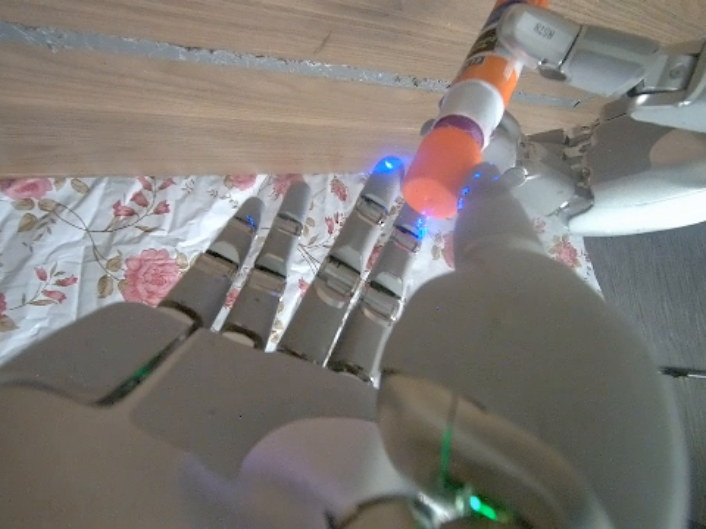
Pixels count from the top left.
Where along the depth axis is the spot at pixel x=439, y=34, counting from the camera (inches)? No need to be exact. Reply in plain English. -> From the lens, the spot at pixel x=439, y=34 is about 13 in away.
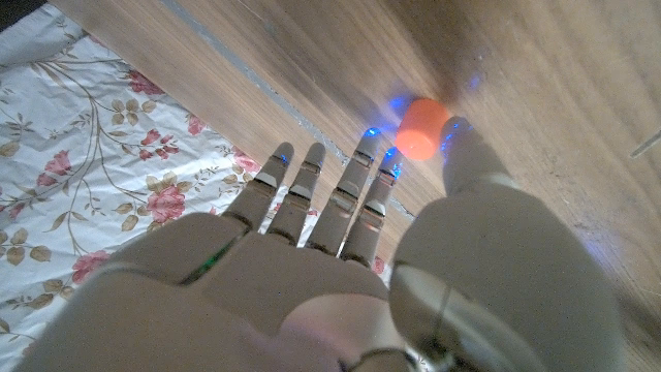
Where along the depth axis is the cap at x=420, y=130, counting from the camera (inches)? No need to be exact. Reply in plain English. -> From the lens, the cap at x=420, y=130 is about 5 in away.
